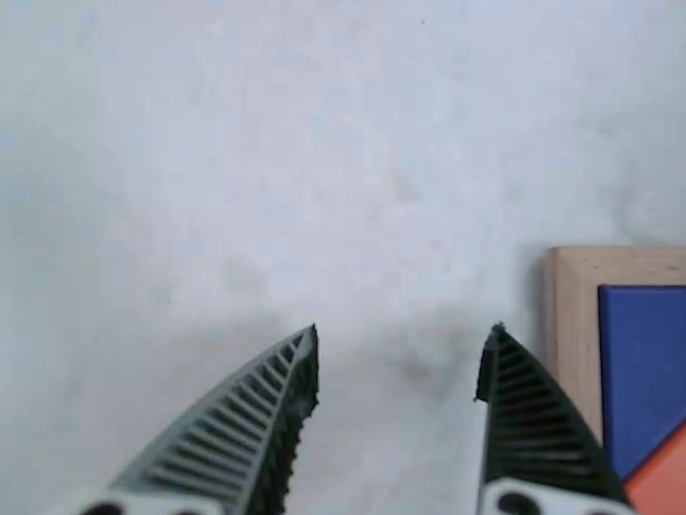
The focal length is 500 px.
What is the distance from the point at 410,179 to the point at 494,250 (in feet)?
0.10

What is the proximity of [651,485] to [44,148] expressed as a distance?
0.20 metres

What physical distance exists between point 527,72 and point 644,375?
0.288 feet

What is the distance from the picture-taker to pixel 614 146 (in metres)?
0.14

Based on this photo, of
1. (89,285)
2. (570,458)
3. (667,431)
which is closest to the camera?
(570,458)

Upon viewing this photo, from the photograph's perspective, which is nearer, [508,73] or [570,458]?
[570,458]

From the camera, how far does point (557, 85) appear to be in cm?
14.0

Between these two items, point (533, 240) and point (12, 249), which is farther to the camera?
point (12, 249)

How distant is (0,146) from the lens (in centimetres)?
16.3

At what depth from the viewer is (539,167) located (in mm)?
138

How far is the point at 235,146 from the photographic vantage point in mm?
151

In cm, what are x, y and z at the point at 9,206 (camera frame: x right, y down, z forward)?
(-10.6, -1.6, 16.0)

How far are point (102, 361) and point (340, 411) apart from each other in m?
0.07

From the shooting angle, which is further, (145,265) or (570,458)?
(145,265)

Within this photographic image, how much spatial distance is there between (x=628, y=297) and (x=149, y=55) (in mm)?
156

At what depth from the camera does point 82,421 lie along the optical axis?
149 mm

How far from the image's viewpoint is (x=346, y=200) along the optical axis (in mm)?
145

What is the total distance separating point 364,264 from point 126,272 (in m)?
0.07

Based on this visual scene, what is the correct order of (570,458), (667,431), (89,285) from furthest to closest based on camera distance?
(89,285)
(667,431)
(570,458)

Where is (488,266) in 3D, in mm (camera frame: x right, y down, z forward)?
(40, 2, 138)

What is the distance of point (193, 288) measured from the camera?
152 millimetres

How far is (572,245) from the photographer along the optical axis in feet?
0.45

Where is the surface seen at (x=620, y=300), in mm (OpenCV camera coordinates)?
(72, 11, 130)
